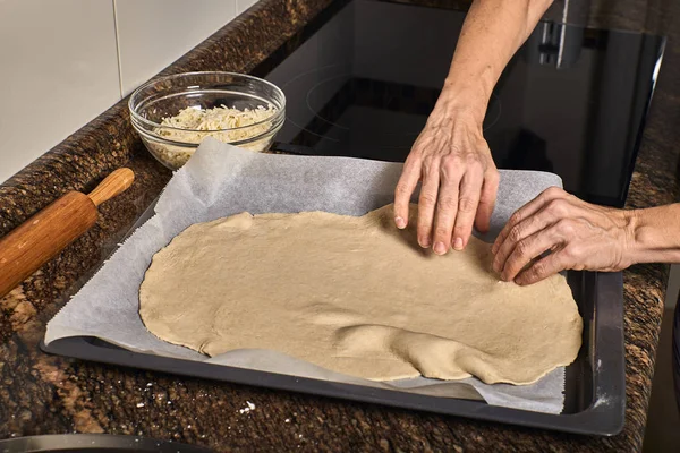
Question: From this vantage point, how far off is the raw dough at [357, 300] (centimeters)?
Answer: about 108.9 cm

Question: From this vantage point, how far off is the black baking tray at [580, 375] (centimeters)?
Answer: about 101.2 cm

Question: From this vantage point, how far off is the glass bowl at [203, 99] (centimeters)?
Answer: about 132.5 cm

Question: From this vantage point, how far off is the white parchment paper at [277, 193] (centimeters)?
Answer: about 122.0 cm

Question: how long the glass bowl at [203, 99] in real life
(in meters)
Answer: about 0.154 m

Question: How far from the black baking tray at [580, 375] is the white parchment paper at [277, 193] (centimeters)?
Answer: about 35.6 cm

